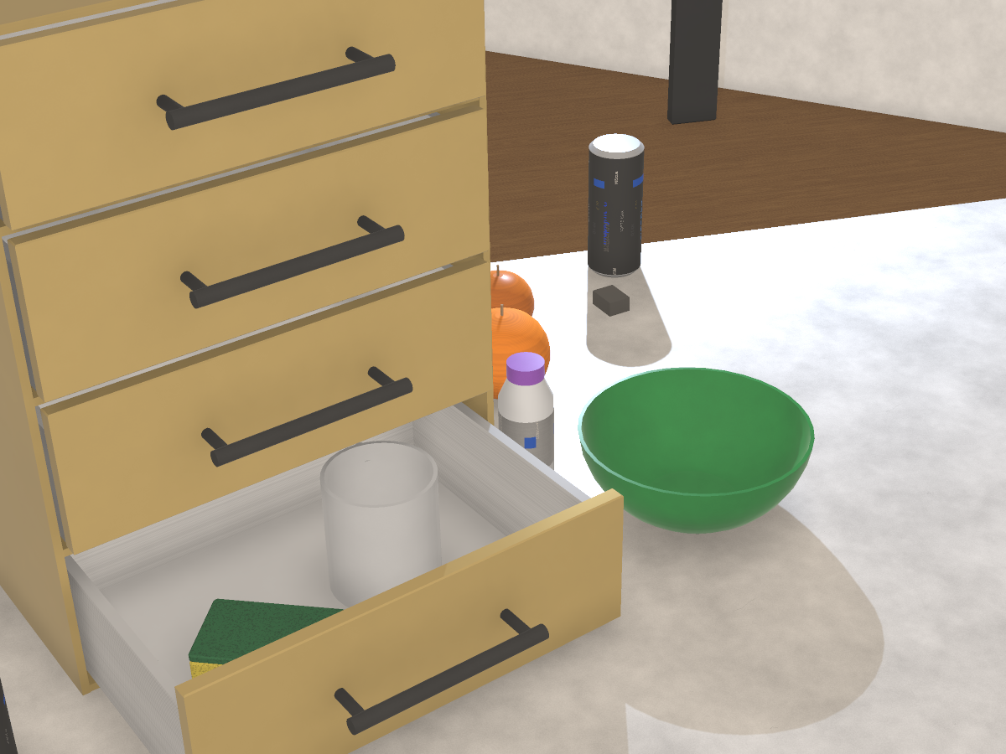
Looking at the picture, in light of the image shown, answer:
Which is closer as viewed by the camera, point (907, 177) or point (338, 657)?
point (338, 657)

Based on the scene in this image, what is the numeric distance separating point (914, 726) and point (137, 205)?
23.59 inches

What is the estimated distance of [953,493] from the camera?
4.264 feet

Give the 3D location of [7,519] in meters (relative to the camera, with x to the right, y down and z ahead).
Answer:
(-0.341, 0.098, 1.129)

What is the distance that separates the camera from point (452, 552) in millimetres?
1231

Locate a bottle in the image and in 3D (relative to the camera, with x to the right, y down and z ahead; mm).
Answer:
[528, 406], at (20, 23, 1278)

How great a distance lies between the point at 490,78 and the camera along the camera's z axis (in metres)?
4.297

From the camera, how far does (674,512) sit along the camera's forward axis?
3.940 ft

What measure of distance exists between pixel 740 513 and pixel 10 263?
0.550 meters

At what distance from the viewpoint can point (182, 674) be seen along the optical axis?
111.9 centimetres

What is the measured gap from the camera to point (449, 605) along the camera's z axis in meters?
1.052

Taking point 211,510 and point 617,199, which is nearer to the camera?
point 211,510

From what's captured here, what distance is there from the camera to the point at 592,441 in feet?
4.240

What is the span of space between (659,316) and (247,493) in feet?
1.589

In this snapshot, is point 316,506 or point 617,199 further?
point 617,199

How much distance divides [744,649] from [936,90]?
3.077 m

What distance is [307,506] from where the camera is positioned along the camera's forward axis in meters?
1.285

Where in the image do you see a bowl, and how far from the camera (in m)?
[695,446], 1.339 m

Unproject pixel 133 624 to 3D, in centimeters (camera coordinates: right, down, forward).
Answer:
(-26.3, 17.6, 116.6)
